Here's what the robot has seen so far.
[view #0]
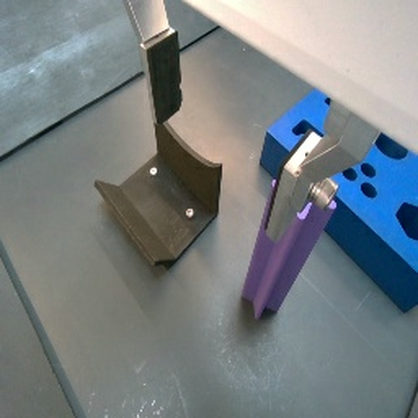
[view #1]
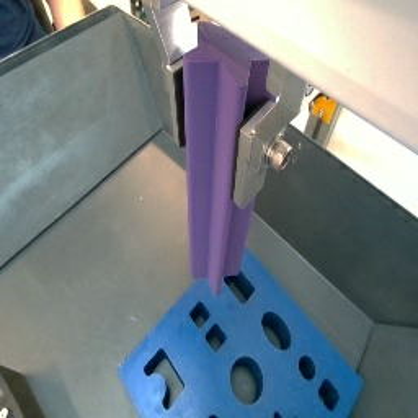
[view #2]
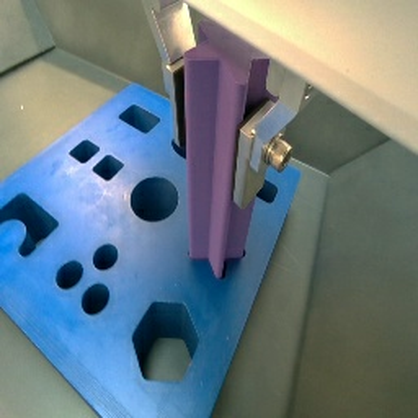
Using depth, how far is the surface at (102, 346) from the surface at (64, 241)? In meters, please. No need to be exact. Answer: About 0.07 m
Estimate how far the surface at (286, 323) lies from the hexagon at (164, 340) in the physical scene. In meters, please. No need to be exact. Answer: About 0.11 m
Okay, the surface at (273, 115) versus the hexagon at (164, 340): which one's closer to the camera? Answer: The surface at (273, 115)
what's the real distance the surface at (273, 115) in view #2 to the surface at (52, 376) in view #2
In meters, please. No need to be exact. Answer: About 0.21 m
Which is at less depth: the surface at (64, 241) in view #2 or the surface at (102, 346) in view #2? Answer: The surface at (102, 346) in view #2
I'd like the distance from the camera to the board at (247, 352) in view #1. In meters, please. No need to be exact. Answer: About 0.34 m
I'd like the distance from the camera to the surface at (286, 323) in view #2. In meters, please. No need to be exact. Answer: About 0.23 m
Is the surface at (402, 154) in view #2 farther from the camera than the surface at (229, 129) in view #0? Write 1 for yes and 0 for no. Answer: 0
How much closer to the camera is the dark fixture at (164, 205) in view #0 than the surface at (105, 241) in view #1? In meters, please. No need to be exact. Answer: 0.13 m
